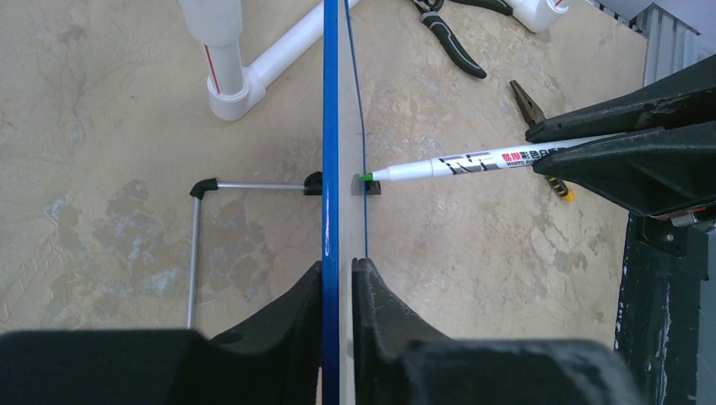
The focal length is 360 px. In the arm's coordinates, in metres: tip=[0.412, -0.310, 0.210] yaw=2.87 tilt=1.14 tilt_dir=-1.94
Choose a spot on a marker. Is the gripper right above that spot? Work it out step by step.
Marker: at (515, 156)
Going straight down, the gripper lands at: (305, 291)
Offset right in the image ≈ 0.079 m
Offset up in the image ≈ 0.051 m
Image right, in the arm's axes = (cos(yaw), sin(yaw)) = (cos(2.87), sin(2.87)) = (-0.963, 0.268)
Image up, in the arm's axes = (-sin(yaw), cos(yaw)) = (-0.268, -0.963)
Move = offset right * image right + offset up * image up = 0.079 * (-0.963, 0.268) + 0.051 * (-0.268, -0.963) = (-0.090, -0.028) m
Goal = tip + move = (0.412, -0.310) + (-0.090, -0.028) = (0.322, -0.338) m
Distance to move = sqrt((-0.090)^2 + (-0.028)^2) = 0.094 m
Lined up (within 0.02 m)? 0.094 >= 0.02, so no
